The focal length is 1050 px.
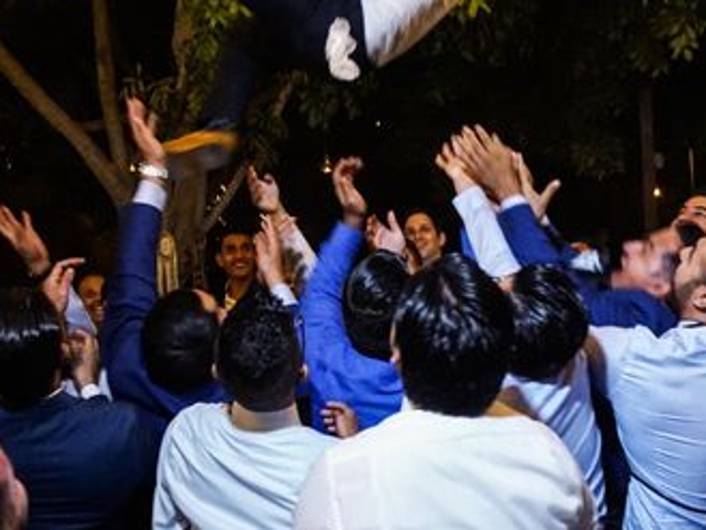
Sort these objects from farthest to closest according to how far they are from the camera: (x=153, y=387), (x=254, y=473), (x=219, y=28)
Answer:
(x=219, y=28), (x=153, y=387), (x=254, y=473)

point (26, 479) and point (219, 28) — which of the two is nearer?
point (26, 479)

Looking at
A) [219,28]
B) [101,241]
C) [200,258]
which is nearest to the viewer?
[219,28]

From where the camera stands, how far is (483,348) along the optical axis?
2.12 m

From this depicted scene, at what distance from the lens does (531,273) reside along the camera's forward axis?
9.61ft

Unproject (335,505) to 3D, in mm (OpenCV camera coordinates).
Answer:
(-36, 488, 2136)

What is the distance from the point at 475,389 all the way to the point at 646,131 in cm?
946

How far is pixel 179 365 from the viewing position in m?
3.09

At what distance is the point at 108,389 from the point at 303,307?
28.7 inches

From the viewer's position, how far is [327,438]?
8.80 ft

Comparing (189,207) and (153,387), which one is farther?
(189,207)

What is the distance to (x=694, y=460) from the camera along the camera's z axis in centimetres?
292

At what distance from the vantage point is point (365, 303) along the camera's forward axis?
131 inches

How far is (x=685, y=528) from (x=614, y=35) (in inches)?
305

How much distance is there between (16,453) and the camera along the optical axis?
8.84 ft

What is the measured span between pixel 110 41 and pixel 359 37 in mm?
5122

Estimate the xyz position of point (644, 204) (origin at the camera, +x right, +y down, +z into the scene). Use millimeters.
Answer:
(3121, -646, 11465)

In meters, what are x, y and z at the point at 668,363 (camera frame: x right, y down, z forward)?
(0.86, 0.27, 2.94)

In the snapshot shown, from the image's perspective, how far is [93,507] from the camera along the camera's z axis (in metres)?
2.77

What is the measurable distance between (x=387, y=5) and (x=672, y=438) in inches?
59.3

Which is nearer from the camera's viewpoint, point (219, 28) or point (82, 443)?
point (82, 443)

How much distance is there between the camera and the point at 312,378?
3470mm

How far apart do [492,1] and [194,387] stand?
687cm
